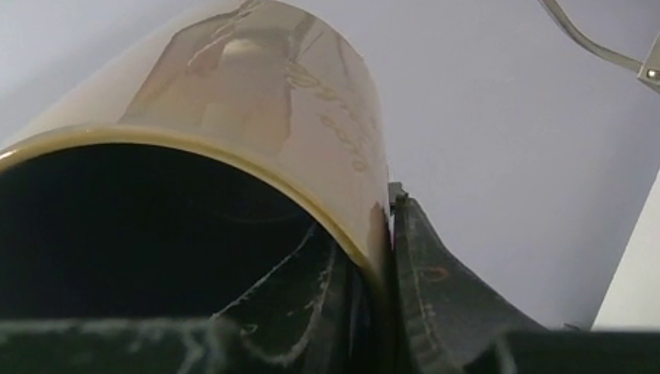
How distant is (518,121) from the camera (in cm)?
64.1

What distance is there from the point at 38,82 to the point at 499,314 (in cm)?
69.0

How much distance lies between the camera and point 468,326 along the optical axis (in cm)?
7.6

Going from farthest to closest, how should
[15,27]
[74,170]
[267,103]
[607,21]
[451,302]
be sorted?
[15,27] > [607,21] > [74,170] > [267,103] > [451,302]

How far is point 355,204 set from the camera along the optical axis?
10.9 centimetres

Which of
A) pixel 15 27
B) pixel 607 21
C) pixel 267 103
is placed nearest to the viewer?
pixel 267 103

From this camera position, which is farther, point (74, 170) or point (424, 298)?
point (74, 170)

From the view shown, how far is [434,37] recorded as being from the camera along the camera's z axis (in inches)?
24.60

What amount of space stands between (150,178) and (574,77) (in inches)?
21.65

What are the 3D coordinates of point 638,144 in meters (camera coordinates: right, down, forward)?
(0.325, -0.044, 0.638)

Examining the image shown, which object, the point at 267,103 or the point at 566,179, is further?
the point at 566,179

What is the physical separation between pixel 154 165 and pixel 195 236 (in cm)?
2.3

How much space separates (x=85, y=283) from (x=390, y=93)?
1.697 ft

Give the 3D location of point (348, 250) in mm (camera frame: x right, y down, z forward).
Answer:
(3, 10, 104)

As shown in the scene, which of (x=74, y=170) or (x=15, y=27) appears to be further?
(x=15, y=27)

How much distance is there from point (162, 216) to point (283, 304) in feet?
0.329

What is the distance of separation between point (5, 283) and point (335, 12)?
21.04 inches

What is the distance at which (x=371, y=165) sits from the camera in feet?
0.417

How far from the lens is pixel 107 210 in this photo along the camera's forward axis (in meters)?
0.166

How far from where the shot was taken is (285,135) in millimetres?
109

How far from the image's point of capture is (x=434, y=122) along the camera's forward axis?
0.647 meters

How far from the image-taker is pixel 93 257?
0.522 ft

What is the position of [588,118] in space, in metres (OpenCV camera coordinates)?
(0.270, -0.071, 0.635)
